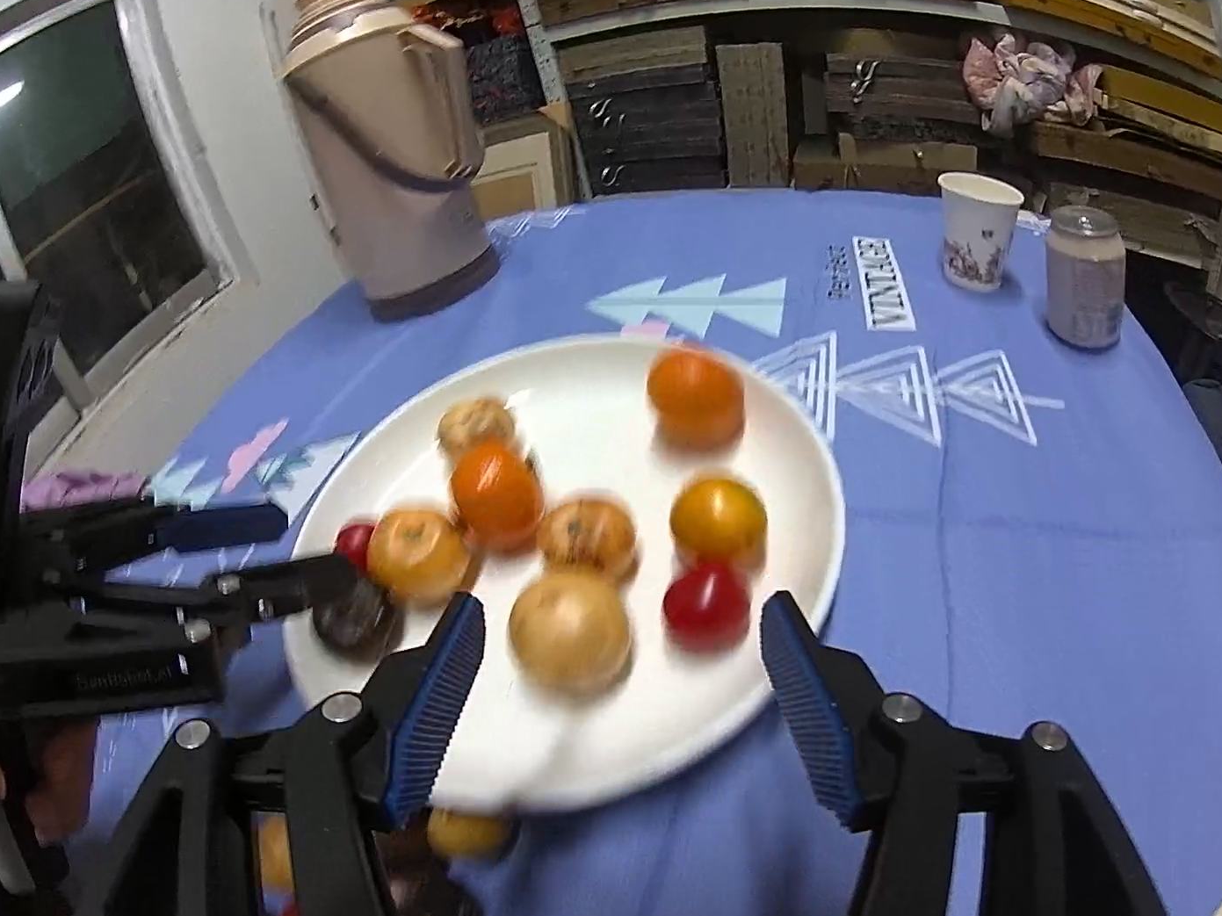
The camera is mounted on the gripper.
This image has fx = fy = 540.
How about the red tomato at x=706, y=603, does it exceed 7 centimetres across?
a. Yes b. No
b. No
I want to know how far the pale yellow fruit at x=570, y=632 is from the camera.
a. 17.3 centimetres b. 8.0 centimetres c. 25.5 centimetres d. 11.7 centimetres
a. 17.3 centimetres
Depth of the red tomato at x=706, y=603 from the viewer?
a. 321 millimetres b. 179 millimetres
b. 179 millimetres
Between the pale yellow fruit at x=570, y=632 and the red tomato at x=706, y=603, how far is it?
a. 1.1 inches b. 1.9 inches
b. 1.9 inches
